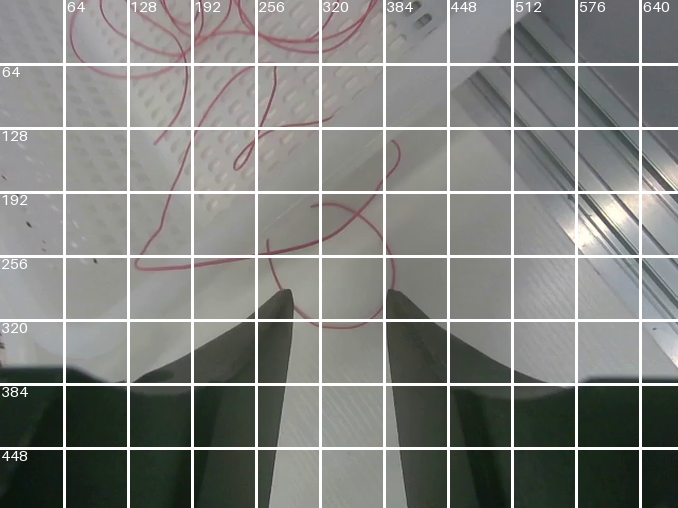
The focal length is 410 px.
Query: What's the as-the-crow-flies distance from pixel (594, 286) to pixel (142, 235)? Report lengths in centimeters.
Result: 23.3 centimeters
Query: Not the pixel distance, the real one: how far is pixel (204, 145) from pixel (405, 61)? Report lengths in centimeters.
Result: 17.4 centimeters
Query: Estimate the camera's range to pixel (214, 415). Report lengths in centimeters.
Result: 6.4 centimeters
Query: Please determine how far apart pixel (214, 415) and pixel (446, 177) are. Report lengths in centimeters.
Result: 18.5 centimeters
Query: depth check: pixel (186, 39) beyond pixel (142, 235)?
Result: yes
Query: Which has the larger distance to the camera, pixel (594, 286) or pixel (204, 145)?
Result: pixel (204, 145)
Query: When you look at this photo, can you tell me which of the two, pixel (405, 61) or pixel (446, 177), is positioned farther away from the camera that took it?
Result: pixel (446, 177)
